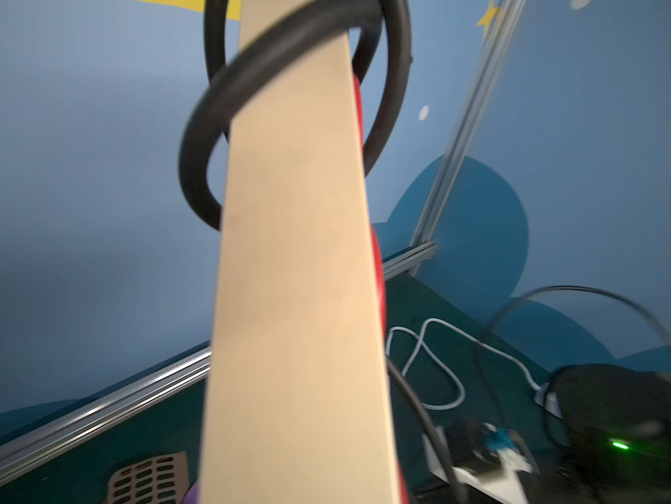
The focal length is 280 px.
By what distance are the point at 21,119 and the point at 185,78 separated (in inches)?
5.27

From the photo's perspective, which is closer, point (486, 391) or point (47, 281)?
point (47, 281)

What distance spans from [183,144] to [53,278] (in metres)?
0.327

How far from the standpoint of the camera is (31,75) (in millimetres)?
201

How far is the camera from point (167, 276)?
1.173ft

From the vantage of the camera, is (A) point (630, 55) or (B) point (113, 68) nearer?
(B) point (113, 68)

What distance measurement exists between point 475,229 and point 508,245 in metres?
0.077

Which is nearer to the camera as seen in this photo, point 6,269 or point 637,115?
point 6,269

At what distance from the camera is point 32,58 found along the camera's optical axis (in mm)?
198

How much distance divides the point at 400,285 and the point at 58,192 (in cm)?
70.3

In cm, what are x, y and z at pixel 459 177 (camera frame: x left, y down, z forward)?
(-29.3, -16.4, 72.1)

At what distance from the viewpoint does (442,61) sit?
0.536 meters

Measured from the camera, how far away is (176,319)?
0.400m

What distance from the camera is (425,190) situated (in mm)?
725

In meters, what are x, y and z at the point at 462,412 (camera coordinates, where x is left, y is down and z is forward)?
(-0.231, 0.277, 0.525)

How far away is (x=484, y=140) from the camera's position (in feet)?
2.203

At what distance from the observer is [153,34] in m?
0.242
